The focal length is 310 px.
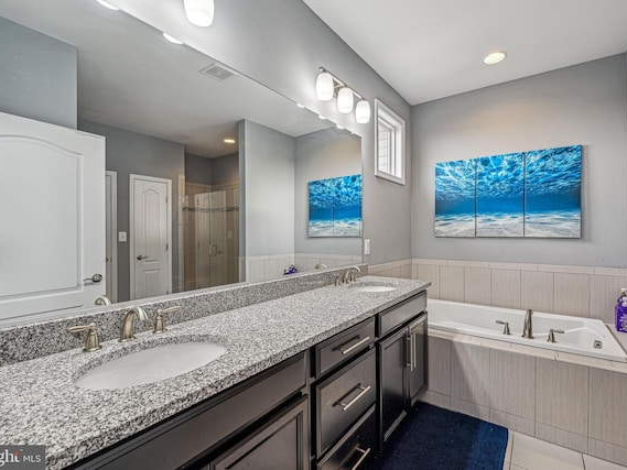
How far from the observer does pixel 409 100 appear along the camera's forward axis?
317 centimetres

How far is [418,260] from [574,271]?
4.24 ft

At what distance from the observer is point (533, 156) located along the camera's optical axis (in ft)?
8.57

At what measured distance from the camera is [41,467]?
0.48m

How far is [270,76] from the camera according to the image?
163cm

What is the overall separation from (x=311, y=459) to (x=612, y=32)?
3.16m

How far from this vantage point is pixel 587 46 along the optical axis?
7.31 feet

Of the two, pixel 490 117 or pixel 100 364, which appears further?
pixel 490 117

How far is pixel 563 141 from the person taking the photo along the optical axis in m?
2.52

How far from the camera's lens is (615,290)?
2.32 metres

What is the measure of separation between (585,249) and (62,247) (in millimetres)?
3308

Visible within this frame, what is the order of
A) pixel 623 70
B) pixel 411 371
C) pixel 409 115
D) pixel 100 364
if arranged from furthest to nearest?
pixel 409 115 → pixel 623 70 → pixel 411 371 → pixel 100 364

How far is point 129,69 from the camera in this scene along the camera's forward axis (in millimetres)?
1114

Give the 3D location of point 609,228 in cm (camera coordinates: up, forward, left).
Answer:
(5, 235, -232)

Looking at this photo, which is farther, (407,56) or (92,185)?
(407,56)

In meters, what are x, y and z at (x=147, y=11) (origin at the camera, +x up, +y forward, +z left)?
(0.80, 1.13, 0.60)

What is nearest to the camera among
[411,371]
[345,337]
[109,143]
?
[109,143]

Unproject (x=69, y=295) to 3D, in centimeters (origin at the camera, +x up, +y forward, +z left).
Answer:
(-19, 97, 75)

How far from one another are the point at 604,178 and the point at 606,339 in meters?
1.26

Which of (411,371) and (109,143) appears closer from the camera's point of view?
(109,143)

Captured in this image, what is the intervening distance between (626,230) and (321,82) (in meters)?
2.54

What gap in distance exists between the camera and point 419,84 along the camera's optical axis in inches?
111

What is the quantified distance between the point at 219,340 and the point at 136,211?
0.54 meters
